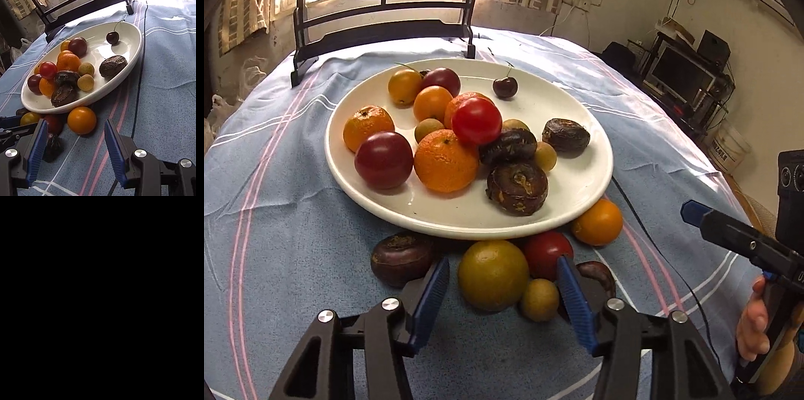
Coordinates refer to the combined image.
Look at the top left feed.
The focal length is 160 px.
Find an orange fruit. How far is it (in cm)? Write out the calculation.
Pixel: (81, 120)
Edge pixels: (66, 120), (97, 120)
Apparent size = 97 - 66 = 31 px
Real size ≈ 3.6 cm
Distance from the camera = focal length · real size / apparent size = 160 · 3.6 / 31 = 18.6 cm
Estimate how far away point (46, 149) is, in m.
0.181
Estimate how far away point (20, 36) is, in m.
1.682
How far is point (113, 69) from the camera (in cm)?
21.7
